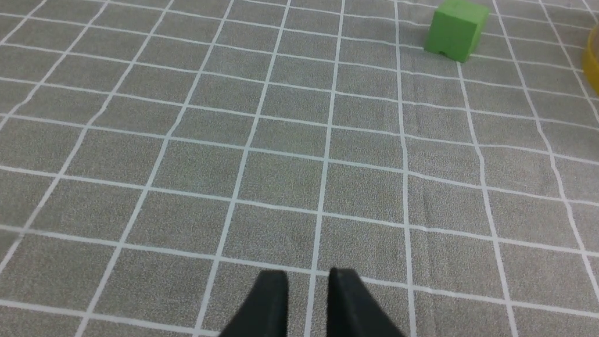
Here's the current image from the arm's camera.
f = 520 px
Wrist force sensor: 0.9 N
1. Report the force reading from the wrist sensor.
The wrist force sensor reads 0.9 N.
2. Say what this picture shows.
A grey surface with a grid of white lines, with a green block and part of a yellow object near the top and dark gripper tips at the bottom.
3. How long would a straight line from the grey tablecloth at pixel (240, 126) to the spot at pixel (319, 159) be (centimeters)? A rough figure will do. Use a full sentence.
The actual distance between the grey tablecloth at pixel (240, 126) and the spot at pixel (319, 159) is close to 6 centimeters.
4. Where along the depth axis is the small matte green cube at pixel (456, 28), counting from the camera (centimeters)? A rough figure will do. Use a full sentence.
From where the picture was taken, the small matte green cube at pixel (456, 28) is about 41 centimeters away.
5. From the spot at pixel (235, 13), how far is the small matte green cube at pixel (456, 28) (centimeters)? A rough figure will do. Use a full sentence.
The spot at pixel (235, 13) and the small matte green cube at pixel (456, 28) are 18 centimeters apart.
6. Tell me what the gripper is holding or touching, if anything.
The gripper doesn't appear to be holding anything.
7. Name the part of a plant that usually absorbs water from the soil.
The roots
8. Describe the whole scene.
A grey surface covered in a grid of pale lines fills the view. A green block sits towards the top right, and a yellow object is cut off by the right edge. Two dark gripper tips reach in from the bottom, with nothing between them.
